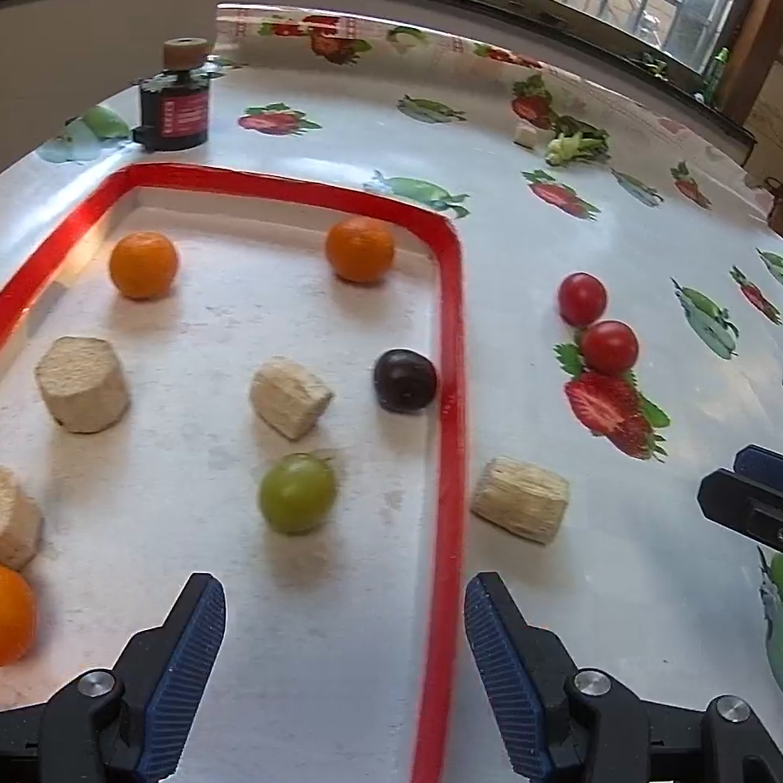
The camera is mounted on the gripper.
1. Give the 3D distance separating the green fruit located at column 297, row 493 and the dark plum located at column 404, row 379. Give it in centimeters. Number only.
7.0
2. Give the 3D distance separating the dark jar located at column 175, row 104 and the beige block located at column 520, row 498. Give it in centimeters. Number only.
36.1
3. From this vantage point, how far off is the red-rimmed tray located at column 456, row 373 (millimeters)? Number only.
203
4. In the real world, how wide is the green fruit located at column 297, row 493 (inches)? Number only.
1.1
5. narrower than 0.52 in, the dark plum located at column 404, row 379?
no
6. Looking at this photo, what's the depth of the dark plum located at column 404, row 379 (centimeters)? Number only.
20.5
